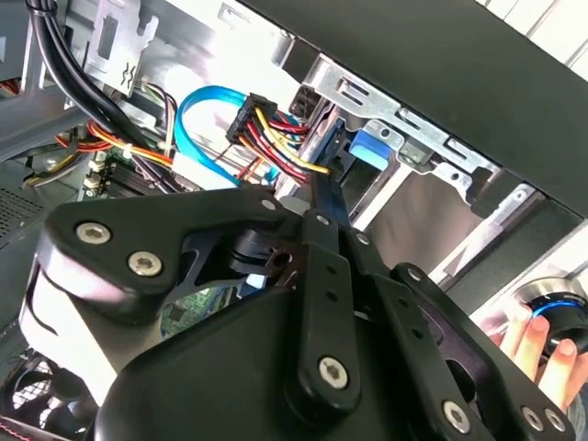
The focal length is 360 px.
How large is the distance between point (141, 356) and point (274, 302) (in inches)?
1.25

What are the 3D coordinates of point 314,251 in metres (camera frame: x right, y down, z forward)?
(0.006, 0.009, 0.097)

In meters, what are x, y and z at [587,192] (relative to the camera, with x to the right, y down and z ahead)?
(0.109, -0.010, 0.134)

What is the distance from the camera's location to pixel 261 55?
12.7cm

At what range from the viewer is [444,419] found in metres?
0.064

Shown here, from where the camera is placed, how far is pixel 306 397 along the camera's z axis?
0.059 metres

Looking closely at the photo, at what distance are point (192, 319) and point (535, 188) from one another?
1.229 feet

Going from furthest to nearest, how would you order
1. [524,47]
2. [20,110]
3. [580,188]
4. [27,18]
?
[27,18] > [20,110] > [580,188] > [524,47]

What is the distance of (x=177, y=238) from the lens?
0.083 meters

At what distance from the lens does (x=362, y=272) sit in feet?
0.362

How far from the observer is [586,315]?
1.097 ft

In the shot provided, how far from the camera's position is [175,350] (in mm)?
63

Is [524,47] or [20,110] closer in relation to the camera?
[524,47]

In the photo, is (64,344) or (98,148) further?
(98,148)

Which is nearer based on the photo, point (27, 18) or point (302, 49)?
point (302, 49)

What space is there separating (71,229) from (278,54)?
90 millimetres

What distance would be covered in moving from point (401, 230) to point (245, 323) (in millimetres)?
219

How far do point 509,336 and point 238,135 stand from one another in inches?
13.37

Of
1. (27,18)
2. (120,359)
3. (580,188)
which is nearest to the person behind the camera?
(120,359)

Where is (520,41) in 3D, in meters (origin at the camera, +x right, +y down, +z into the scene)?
(0.071, -0.055, 0.112)

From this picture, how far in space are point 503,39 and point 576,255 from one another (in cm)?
32.3

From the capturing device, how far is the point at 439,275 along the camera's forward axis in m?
0.168

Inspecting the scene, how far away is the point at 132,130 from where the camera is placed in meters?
0.230
